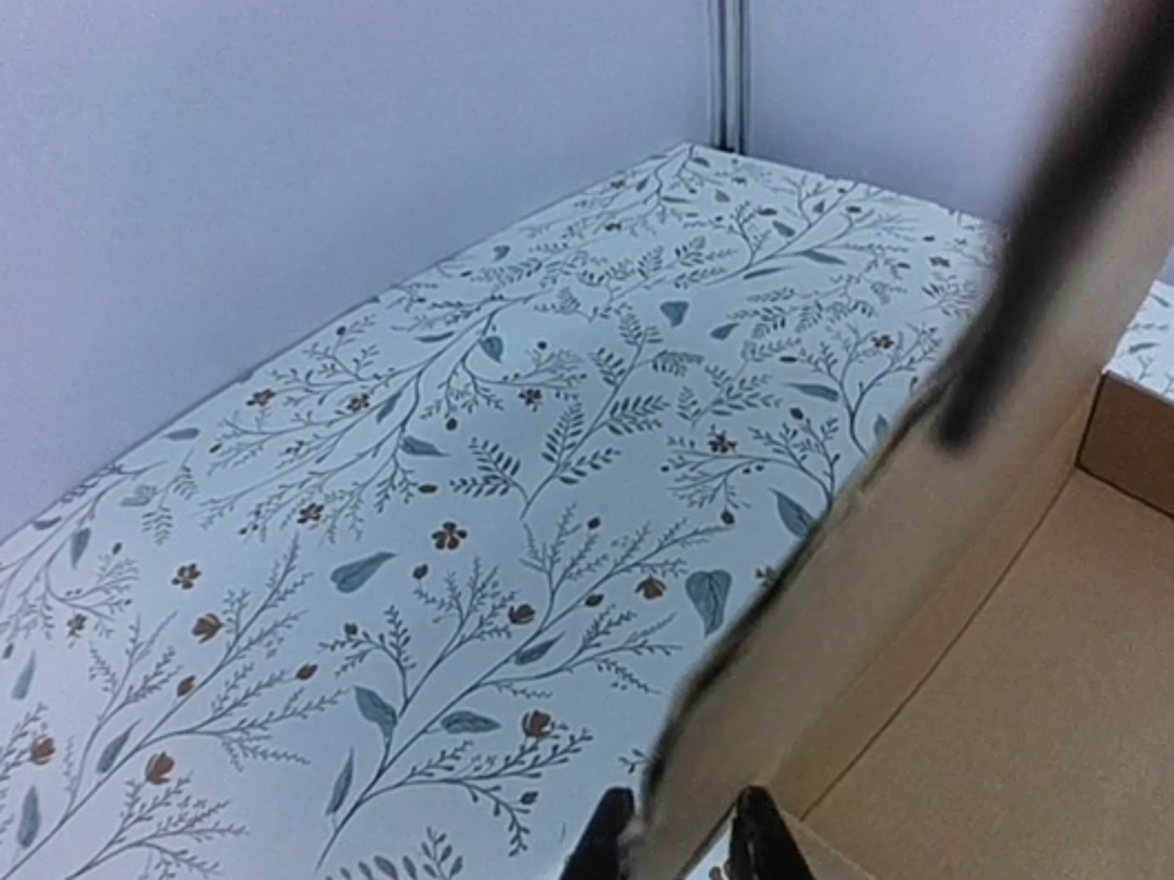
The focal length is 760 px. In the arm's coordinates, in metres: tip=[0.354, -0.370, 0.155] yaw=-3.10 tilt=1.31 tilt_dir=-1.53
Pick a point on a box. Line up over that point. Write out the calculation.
Box: at (1062, 694)
Where the gripper would land: below the image
Error right in the image ≈ 0.144 m
Error up in the image ≈ 0.095 m
Image right, in the arm's axes = (cos(yaw), sin(yaw)) = (cos(-3.10), sin(-3.10)) = (-0.999, -0.042)
Image up, in the arm's axes = (-sin(yaw), cos(yaw)) = (0.042, -0.999)
Move = error right * image right + error up * image up = 0.144 * (-0.999, -0.042) + 0.095 * (0.042, -0.999) = (-0.140, -0.101) m
Goal = tip + move = (0.354, -0.370) + (-0.140, -0.101) = (0.214, -0.471) m
Length of the move = sqrt((-0.140)^2 + (-0.101)^2) = 0.173 m
Lined up before the move (within 0.02 m)? 0.173 >= 0.02, so no
